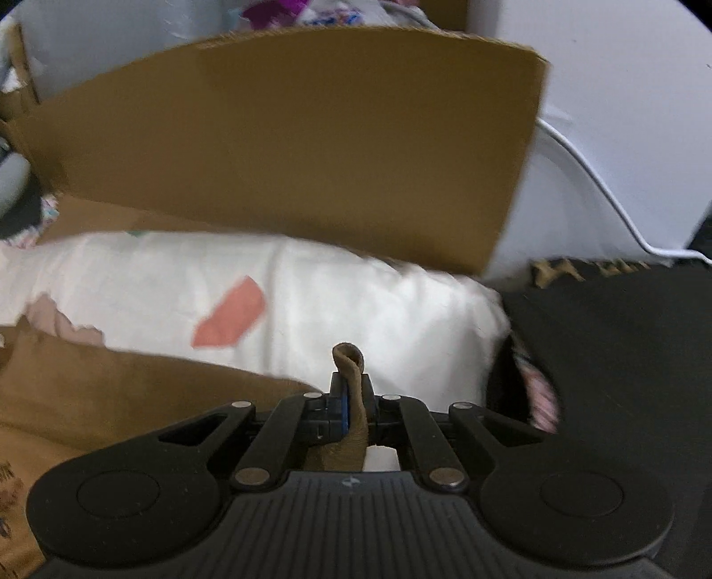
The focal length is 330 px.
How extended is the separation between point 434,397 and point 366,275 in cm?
11.3

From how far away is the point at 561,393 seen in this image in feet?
0.326

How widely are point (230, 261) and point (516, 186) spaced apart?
0.259m

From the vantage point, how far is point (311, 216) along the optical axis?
0.998ft

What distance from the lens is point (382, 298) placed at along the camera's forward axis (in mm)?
260

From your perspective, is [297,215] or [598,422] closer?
[598,422]

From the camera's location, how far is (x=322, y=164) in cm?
24.6

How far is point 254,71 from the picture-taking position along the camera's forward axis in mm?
179

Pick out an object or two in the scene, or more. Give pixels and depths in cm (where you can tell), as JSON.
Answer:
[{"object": "cardboard box", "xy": [289, 147], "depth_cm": 24.1}, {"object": "brown shirt", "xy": [133, 400]}, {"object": "white sheet", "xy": [356, 312], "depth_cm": 25.6}]

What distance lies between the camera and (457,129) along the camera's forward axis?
18.1 cm

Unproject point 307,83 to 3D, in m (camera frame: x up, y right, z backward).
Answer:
(0.144, -0.031, -0.181)

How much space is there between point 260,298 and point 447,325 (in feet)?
0.514

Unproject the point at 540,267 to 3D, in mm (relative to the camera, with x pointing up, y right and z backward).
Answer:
(27, 139, -220)

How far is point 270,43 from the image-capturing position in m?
0.155

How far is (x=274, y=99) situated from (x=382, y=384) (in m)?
0.219

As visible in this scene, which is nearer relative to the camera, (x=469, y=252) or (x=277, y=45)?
(x=277, y=45)

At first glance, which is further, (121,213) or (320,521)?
(121,213)

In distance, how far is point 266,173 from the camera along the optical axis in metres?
0.276
